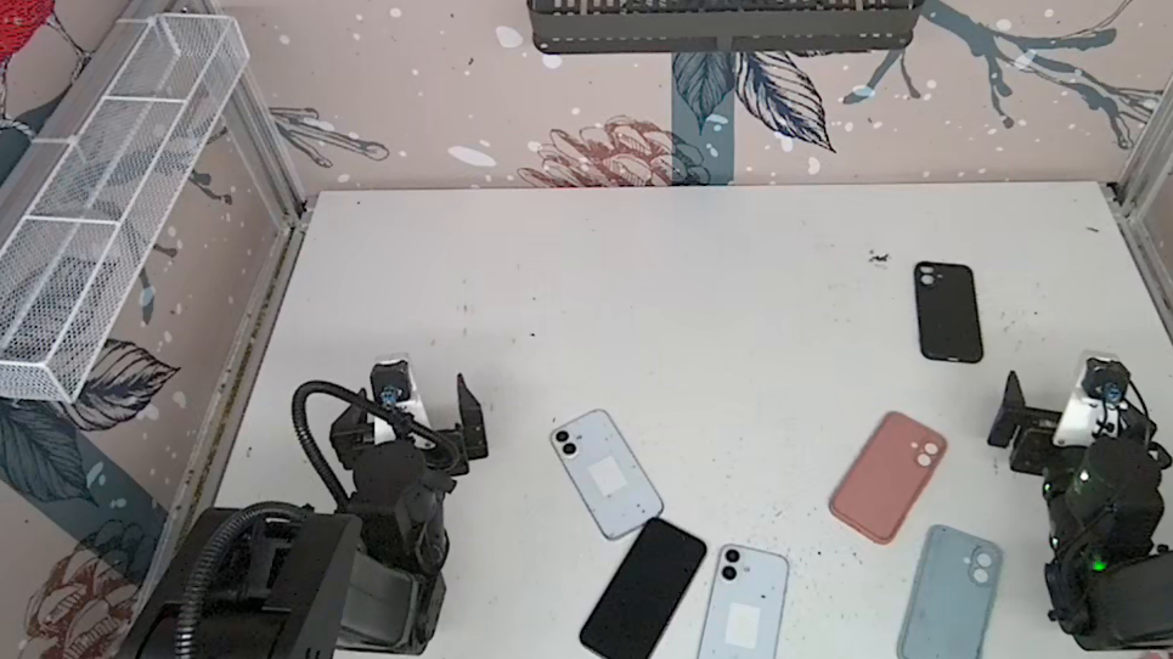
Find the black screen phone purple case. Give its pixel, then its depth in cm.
(633, 612), 87.8 cm
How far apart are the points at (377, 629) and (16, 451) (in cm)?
40.0
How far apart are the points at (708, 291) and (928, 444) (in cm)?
32.4
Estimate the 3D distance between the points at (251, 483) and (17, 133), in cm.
42.4
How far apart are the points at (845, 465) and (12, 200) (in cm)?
82.1
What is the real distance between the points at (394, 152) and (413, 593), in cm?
70.6
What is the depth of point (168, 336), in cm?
100.6
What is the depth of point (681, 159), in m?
1.243
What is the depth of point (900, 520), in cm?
92.8
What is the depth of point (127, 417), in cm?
93.1
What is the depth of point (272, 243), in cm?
125.7
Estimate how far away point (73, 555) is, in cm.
83.8
